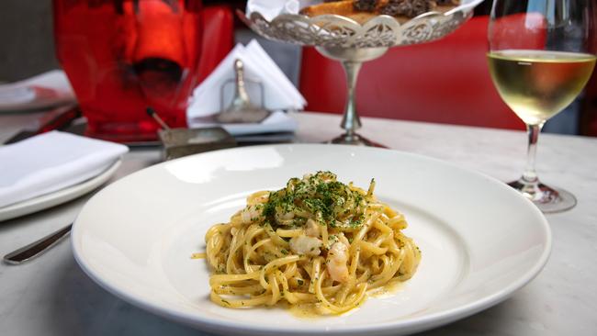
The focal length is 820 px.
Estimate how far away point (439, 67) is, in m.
0.985
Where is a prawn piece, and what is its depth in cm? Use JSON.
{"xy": [338, 262], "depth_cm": 46.8}
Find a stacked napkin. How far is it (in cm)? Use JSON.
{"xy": [253, 72], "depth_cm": 80.0}
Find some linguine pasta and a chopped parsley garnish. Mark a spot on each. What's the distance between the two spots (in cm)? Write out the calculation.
Linguine pasta: pixel (309, 247), depth ≈ 47.5 cm
Chopped parsley garnish: pixel (316, 202), depth ≈ 49.9 cm
Difference in the image plane ≈ 2.5 cm
Depth difference = 49.9 - 47.5 = 2.4 cm
Distance = sqrt(difference in the image plane^2 + depth difference^2) = sqrt(2.5^2 + 2.4^2) = 3.5 cm
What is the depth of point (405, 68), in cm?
101.2
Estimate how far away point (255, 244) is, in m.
0.499
